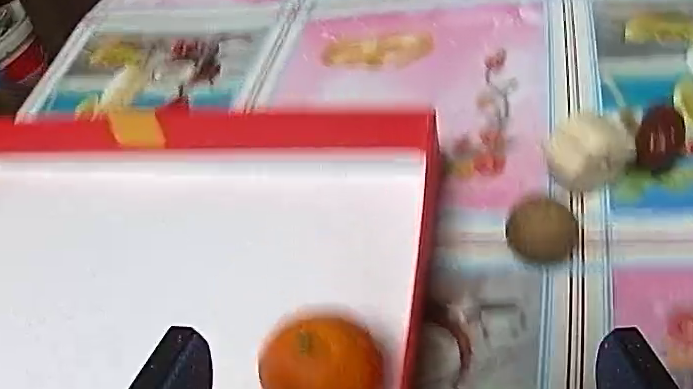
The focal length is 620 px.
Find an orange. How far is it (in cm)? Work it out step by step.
Position in the image: (319, 361)
Opposite edges: (259, 372), (383, 372)
Apparent size = 383 - 259 = 124 px
Real size ~ 3.2 cm
Depth = focal length * real size / apparent size = 620 * 3.2 / 124 = 16.0 cm
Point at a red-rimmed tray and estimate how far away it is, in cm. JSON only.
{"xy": [30, 262], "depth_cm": 22.0}
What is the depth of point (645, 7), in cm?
26.9
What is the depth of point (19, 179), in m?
0.26
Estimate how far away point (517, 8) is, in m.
0.28
